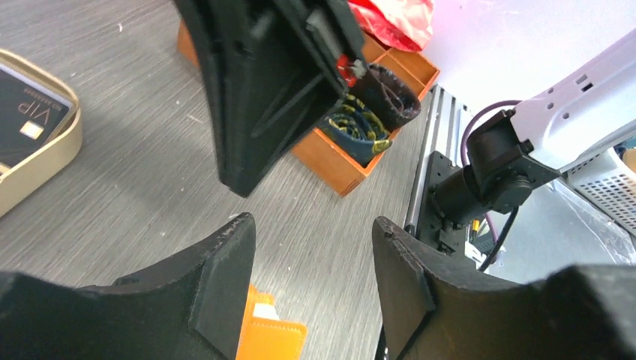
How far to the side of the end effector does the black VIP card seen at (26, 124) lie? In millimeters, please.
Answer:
Left 194 millimeters.
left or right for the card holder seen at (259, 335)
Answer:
Left.
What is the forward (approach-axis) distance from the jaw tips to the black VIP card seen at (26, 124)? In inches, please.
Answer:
Approx. 3.4 inches.
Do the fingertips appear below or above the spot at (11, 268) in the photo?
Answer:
Above.
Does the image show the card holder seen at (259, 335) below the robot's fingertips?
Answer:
Yes.
